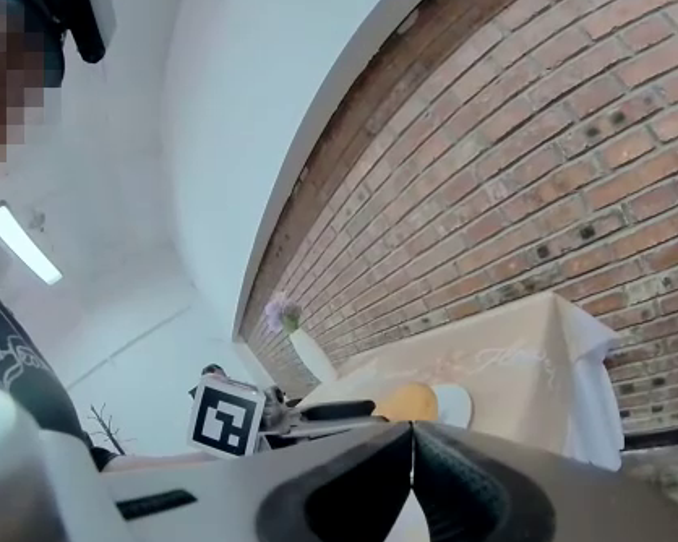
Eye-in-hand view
Pixel x=365, y=322 has a depth from the camera of 110 cm.
Looking through the camera, pixel x=527, y=461 is about 4 cm away.
The camera sees pixel x=201, y=257 at a depth of 236 cm.
The picture puts pixel x=612, y=166 at a depth of 27 cm.
Looking through the camera, pixel x=248, y=369 is about 329 cm away.
Pixel x=365, y=322 and pixel x=527, y=461 are 107 cm apart.
